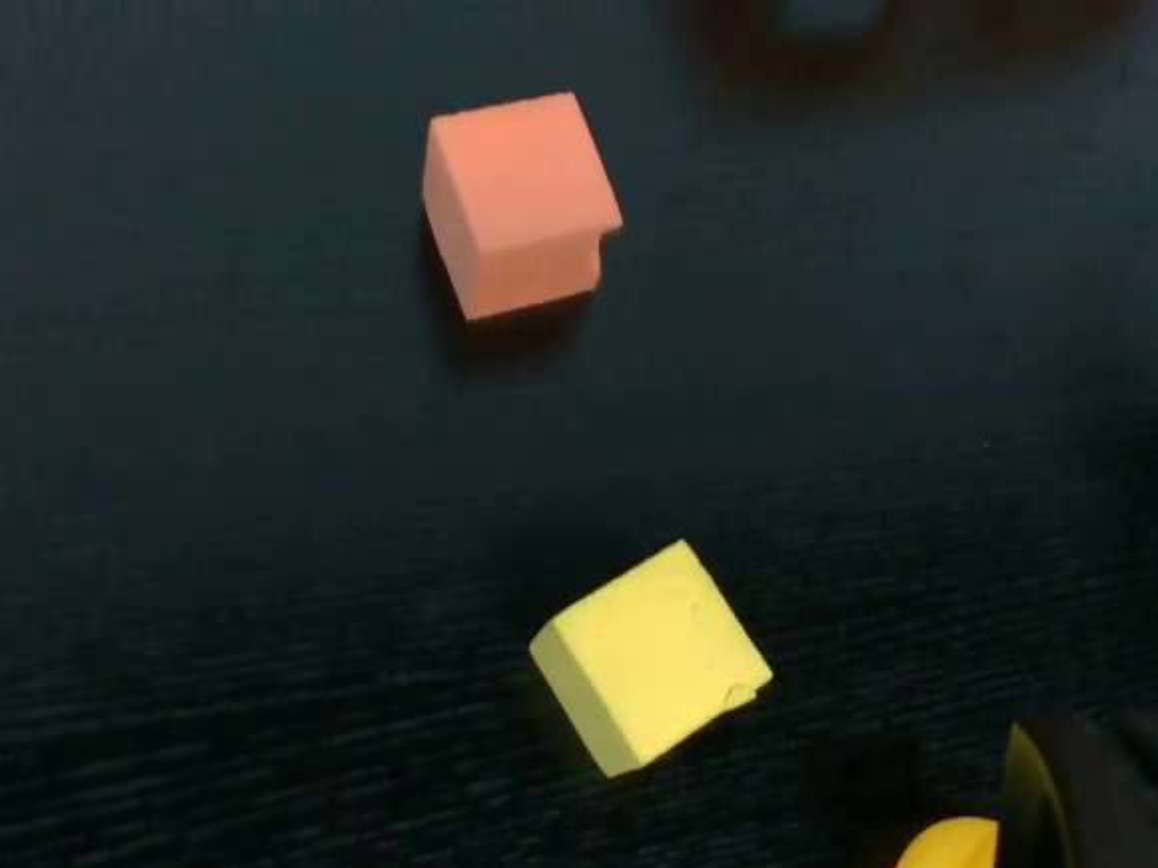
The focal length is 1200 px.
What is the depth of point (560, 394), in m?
0.314
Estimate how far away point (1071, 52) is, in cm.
39.1
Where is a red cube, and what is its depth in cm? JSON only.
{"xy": [522, 202], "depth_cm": 28.7}
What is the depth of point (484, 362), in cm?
31.3
